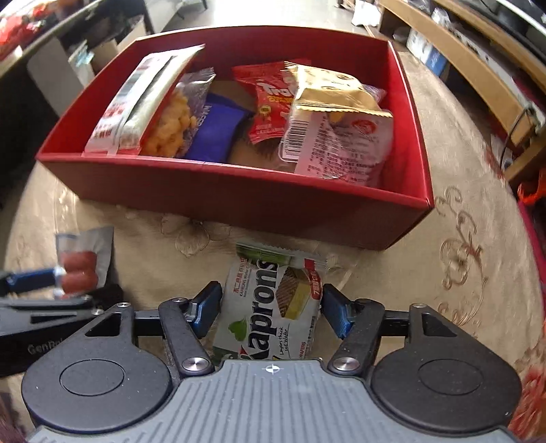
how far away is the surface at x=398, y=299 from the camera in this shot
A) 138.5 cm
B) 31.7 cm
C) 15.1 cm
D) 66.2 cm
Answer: C
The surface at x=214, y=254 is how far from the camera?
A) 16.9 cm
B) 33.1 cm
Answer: A
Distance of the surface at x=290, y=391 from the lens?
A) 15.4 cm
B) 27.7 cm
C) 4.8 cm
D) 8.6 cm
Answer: C
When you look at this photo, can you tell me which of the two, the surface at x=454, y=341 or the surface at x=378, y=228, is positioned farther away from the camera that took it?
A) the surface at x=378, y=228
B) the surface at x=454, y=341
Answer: A
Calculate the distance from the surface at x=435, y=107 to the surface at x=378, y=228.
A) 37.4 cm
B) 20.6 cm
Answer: B
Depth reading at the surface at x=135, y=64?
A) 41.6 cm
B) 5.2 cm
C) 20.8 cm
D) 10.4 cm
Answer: C
